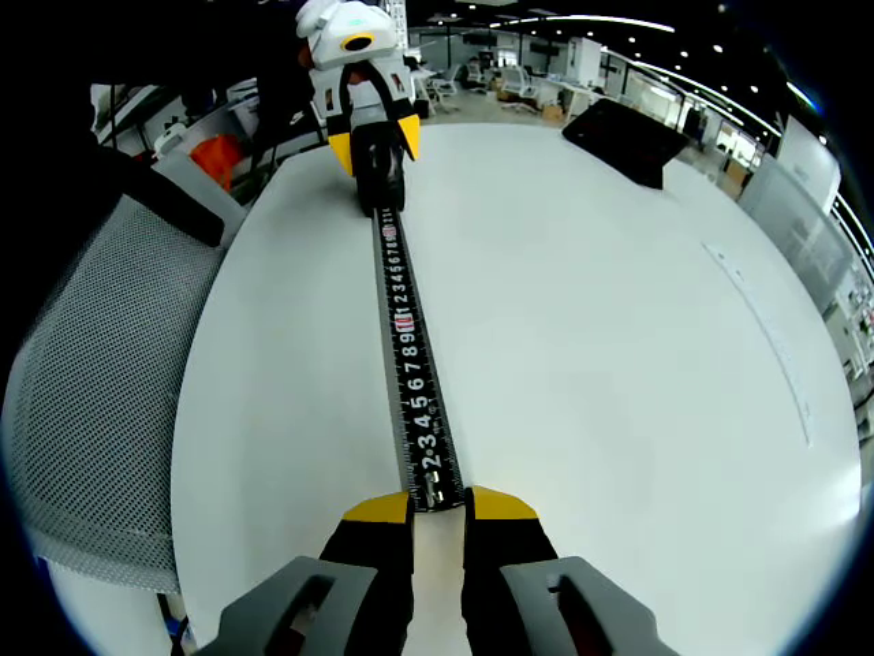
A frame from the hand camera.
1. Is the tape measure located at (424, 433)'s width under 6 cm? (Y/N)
Y
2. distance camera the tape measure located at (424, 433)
132 mm
